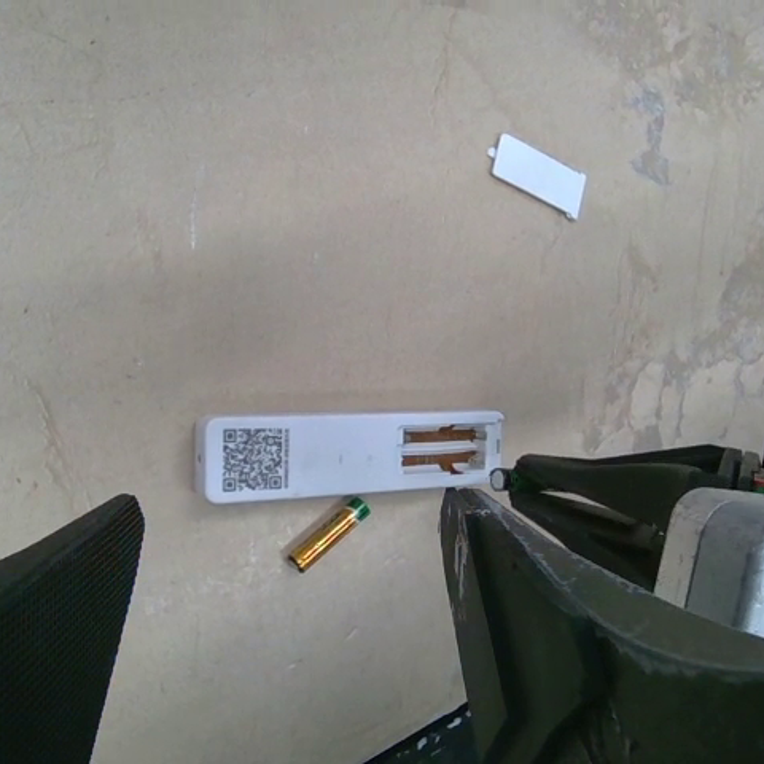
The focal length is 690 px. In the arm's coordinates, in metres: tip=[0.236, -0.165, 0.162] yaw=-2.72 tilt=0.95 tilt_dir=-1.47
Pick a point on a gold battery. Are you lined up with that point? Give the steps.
Gold battery: at (347, 518)
Spot straight below the gripper: (168, 459)
Offset right in the picture ≈ 0.080 m
Offset up in the picture ≈ -0.028 m
Picture right, in the arm's axes = (cos(yaw), sin(yaw)) = (cos(-2.72), sin(-2.72)) = (-0.912, -0.409)
Picture up, in the arm's axes = (-sin(yaw), cos(yaw)) = (0.409, -0.912)
Move = offset right × picture right + offset up × picture up = 0.080 × (-0.912, -0.409) + (-0.028) × (0.409, -0.912) = (-0.084, -0.007) m
Goal = tip + move = (0.236, -0.165) + (-0.084, -0.007) = (0.152, -0.172) m
Distance to move = √((-0.084)² + (-0.007)²) = 0.084 m
Lined up (within 0.02 m)? 0.084 ≥ 0.02, so no
